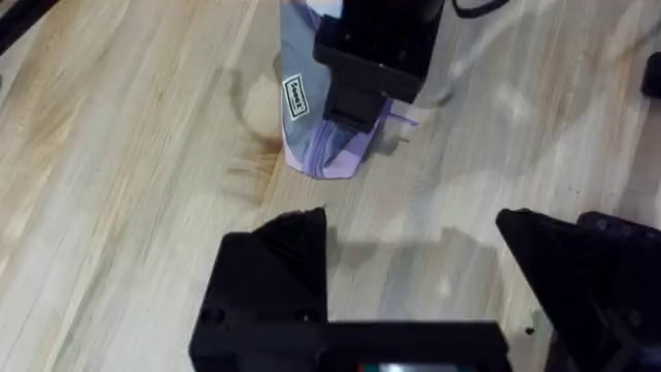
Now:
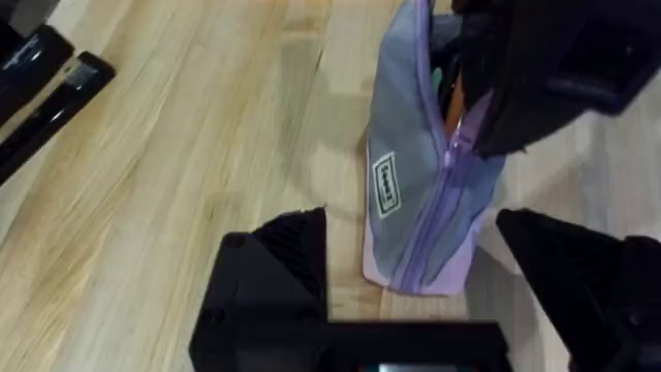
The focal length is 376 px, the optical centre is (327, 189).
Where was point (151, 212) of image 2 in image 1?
[116, 88]
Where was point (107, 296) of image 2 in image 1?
[81, 146]
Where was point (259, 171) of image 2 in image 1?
[200, 66]
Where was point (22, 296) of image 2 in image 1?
[21, 138]
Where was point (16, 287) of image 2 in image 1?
[16, 132]
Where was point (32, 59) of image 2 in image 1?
out of view
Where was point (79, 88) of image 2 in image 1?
out of view
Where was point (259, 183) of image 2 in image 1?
[199, 75]
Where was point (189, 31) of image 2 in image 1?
out of view
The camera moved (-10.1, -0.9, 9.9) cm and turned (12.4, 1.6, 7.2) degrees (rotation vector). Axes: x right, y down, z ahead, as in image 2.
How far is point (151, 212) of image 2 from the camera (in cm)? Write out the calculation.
Match in image 1: (116, 88)
Lens distortion: small
With the camera's turn undone = (116, 88) rotated by (-12.4, -1.6, -7.2) degrees = (102, 198)
Disparity in x = 102 - 151 = -49 px
Pixels from centre = 102 - 327 = -225 px
Depth = (focal length * move right - pixels from centre * move ahead) / disparity = (376 * (-10.1) - (-225) * 9.9) / (-49) = (-3797.6 - (-2227.5)) / (-49) = -1570.1 / (-49) = 32.0 cm
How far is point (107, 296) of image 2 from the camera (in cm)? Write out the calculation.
Match in image 1: (81, 146)
Lens distortion: small
With the camera's turn undone = (81, 146) rotated by (-12.4, -1.6, -7.2) degrees = (65, 260)
Disparity in x = 65 - 107 = -42 px
Pixels from centre = 65 - 327 = -262 px
Depth = (focal length * move right - pixels from centre * move ahead) / disparity = (376 * (-10.1) - (-262) * 9.9) / (-42) = (-3797.6 - (-2593.8)) / (-42) = -1203.8 / (-42) = 28.7 cm
